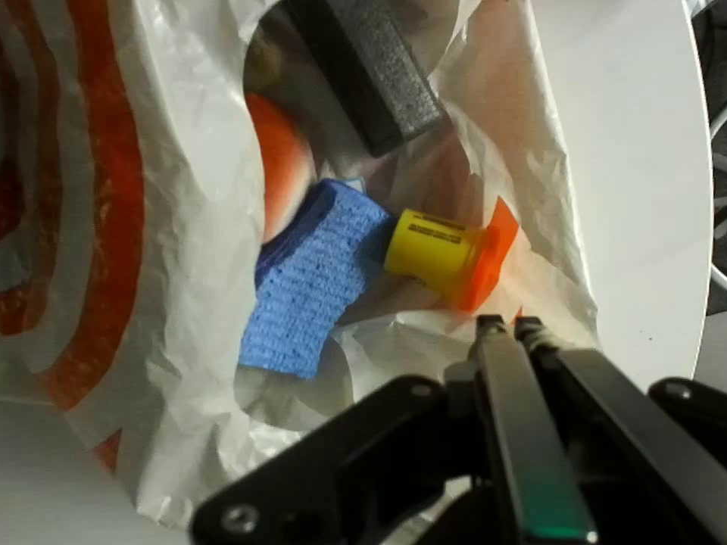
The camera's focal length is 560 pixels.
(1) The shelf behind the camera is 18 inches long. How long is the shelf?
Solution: The shelf is 18 inches long.
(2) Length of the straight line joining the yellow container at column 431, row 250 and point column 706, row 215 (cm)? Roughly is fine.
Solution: The yellow container at column 431, row 250 and point column 706, row 215 are 20cm apart.
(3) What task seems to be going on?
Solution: Picking items from a bag
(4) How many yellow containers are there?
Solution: Just one
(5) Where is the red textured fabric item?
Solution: The textured fabric is blue, not red
